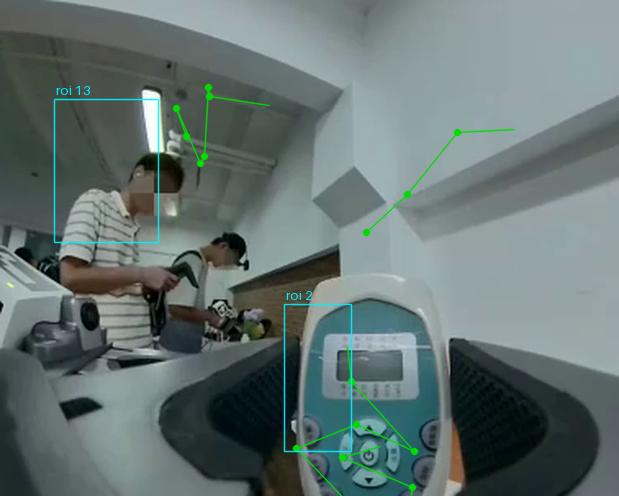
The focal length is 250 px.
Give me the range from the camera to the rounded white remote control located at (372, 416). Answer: approx. 77 mm
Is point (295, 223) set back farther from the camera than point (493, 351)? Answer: yes
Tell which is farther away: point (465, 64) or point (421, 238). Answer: point (421, 238)
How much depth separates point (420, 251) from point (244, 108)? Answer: approx. 1646 mm
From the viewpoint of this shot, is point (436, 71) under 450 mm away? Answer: no
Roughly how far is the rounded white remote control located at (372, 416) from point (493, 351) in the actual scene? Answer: approx. 48 mm
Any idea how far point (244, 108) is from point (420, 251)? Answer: approx. 2607 mm
